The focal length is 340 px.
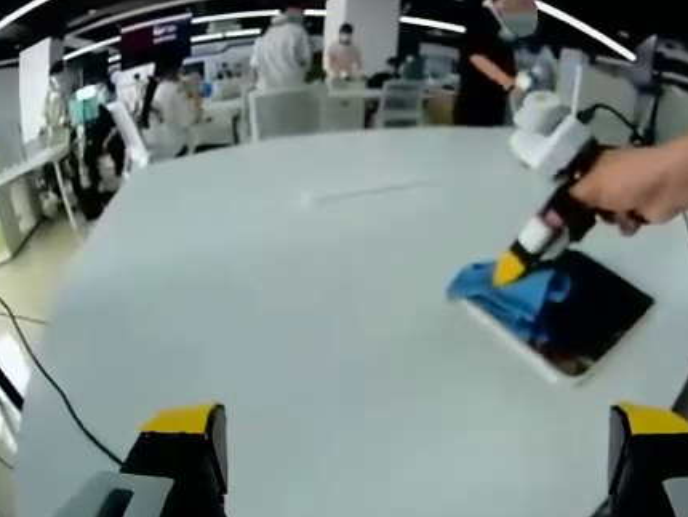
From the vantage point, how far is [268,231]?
1.710 ft

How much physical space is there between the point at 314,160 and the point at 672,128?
5954 millimetres

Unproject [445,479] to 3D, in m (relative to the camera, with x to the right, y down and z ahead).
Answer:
(0.062, 0.152, 0.190)

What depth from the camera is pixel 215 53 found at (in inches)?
184.86

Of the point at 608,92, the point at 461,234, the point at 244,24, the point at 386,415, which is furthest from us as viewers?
the point at 244,24

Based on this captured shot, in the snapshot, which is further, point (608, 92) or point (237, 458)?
point (608, 92)

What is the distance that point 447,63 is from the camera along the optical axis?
15.055 feet

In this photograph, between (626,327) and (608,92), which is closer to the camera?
(626,327)

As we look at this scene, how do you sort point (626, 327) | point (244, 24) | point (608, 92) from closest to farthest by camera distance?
point (626, 327), point (608, 92), point (244, 24)

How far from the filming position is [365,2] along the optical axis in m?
4.332

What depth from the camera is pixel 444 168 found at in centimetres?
77.7

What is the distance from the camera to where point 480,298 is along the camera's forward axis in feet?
1.100

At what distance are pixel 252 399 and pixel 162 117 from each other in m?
2.081

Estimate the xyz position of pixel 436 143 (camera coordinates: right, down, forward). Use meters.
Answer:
(0.292, -0.380, 1.039)

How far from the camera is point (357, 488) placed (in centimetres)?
19.1

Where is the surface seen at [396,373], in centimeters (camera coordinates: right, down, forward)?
(4.2, 9.9, 27.8)

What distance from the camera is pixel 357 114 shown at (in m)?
3.005

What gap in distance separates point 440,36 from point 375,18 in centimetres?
110.3

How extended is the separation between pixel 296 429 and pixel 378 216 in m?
0.383

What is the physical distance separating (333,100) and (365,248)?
279.5 centimetres

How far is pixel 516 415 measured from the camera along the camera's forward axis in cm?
22.5

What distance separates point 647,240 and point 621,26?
5351 mm

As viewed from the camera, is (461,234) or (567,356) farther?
(461,234)
